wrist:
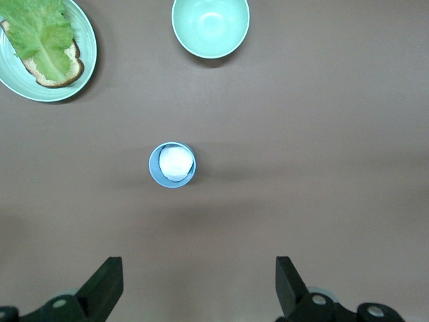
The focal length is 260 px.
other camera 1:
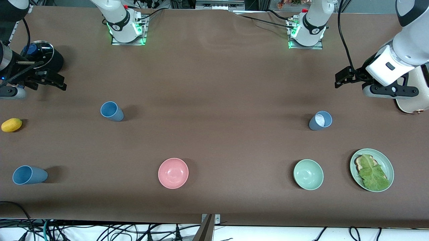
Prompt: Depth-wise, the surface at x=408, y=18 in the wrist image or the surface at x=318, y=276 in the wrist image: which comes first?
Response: The surface at x=408, y=18 in the wrist image.

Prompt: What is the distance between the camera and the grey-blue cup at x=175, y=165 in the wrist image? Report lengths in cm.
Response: 53.6cm.

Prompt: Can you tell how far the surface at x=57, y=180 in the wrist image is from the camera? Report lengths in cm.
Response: 54.3cm.

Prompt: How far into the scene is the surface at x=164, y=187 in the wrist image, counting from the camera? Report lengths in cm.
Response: 55.6cm.

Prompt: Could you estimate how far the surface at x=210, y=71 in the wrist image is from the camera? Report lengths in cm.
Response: 51.6cm.

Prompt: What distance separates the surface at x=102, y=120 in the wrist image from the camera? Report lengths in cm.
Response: 52.4cm.

